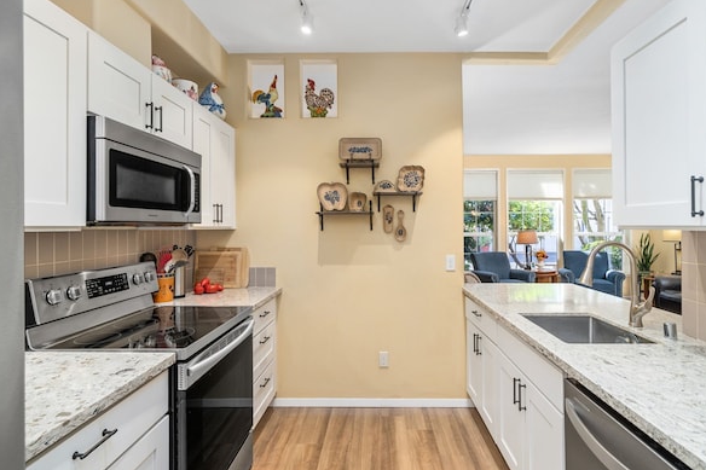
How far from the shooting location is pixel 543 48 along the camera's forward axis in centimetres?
290

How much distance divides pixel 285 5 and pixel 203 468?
249cm

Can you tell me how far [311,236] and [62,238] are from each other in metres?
1.59

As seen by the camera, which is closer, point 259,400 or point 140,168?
point 140,168

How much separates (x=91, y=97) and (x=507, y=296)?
8.10ft

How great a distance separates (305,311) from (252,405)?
0.88 meters

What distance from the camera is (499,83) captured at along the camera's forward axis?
3.61 metres

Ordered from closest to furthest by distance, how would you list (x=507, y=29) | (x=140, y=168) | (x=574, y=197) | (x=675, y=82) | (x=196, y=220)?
1. (x=675, y=82)
2. (x=140, y=168)
3. (x=196, y=220)
4. (x=507, y=29)
5. (x=574, y=197)

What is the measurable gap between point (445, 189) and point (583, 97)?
2.27 metres

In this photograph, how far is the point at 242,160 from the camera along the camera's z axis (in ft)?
9.80

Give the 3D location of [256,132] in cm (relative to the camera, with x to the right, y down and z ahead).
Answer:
(-75, -81, 299)

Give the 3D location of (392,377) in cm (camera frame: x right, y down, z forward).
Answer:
(30, 110, 293)

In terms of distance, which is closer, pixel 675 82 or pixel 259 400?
pixel 675 82

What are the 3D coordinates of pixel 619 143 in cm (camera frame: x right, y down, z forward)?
(105, -36, 150)

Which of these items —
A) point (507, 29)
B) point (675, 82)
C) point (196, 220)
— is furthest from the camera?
point (507, 29)

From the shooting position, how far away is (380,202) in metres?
2.93

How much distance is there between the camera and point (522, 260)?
24.7 feet

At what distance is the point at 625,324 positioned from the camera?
1765 millimetres

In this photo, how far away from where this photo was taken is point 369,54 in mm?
2943

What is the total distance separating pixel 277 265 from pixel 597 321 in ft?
6.99

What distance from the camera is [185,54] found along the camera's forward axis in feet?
7.91

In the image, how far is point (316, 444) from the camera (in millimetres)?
2419

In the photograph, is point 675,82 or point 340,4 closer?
point 675,82
